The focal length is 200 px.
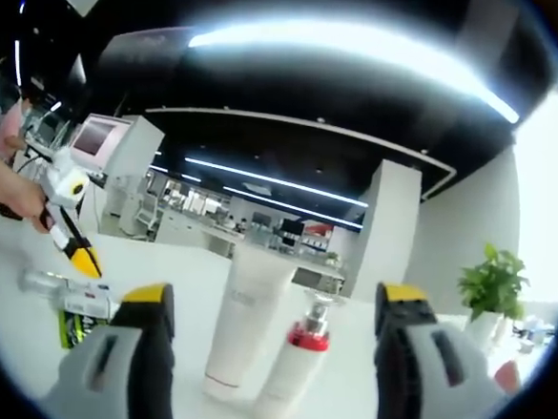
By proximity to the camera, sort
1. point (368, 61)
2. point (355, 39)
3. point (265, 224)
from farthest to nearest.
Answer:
1. point (265, 224)
2. point (368, 61)
3. point (355, 39)

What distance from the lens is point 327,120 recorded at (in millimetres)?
2520

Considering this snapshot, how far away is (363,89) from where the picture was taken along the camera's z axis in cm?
179.6

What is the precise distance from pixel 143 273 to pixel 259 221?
165.75 inches

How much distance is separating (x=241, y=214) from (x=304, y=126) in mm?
2629

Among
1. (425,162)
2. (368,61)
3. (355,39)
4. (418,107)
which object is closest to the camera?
(355,39)

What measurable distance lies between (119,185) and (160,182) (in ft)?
4.753

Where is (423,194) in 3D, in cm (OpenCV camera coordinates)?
(272.5, -25.0, 303.0)

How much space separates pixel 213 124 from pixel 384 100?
3.035 meters

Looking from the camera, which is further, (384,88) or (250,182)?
(250,182)

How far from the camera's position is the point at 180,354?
0.637ft

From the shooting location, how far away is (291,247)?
4.479 metres

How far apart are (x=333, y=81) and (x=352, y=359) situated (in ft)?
7.843

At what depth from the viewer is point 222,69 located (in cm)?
211.7

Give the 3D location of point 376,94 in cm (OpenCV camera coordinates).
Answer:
(110.9, -127.7, 177.9)

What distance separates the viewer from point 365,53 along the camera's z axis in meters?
1.346

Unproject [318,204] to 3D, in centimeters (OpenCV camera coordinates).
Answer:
(91.8, -10.9, 464.0)

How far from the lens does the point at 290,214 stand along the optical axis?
472.0 centimetres

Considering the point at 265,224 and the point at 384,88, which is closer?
the point at 384,88

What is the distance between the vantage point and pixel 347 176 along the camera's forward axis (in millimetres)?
3616

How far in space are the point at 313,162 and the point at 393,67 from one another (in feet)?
7.859

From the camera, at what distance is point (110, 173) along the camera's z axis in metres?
3.021
